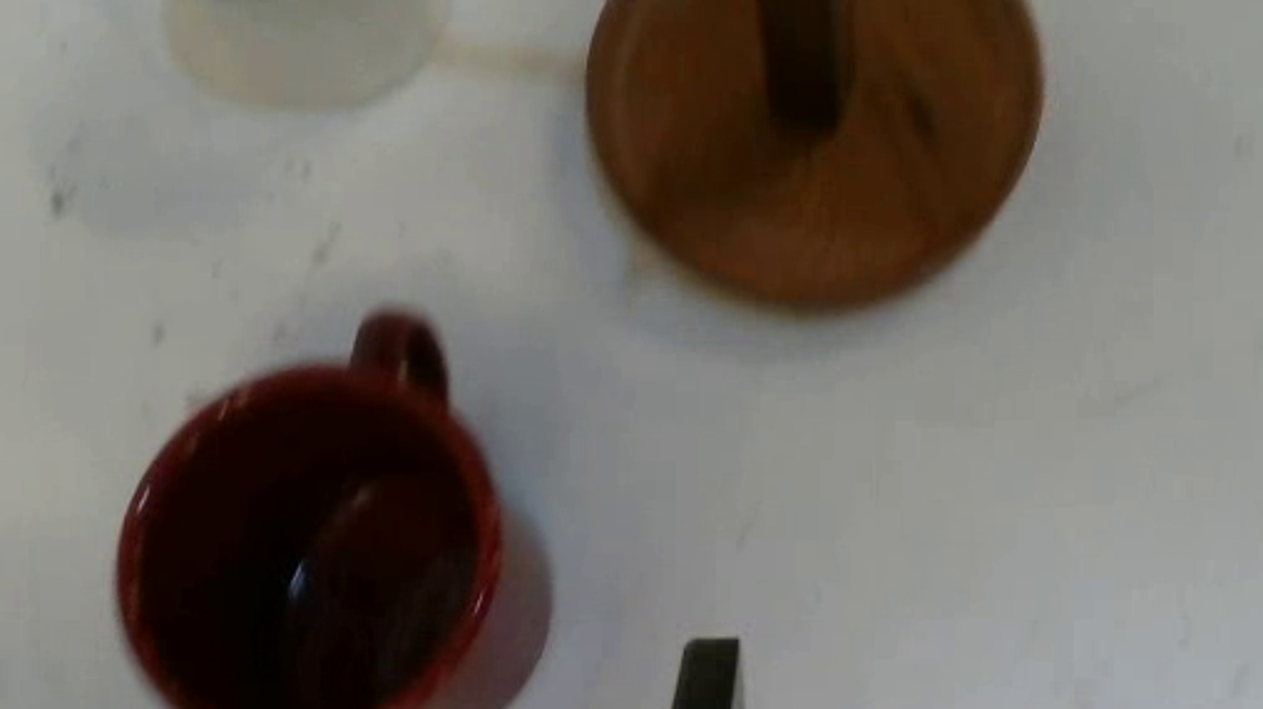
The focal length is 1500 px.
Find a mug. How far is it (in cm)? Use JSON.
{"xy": [312, 551], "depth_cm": 47.9}
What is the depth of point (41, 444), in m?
0.499
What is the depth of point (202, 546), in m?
0.418
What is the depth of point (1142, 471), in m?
0.468
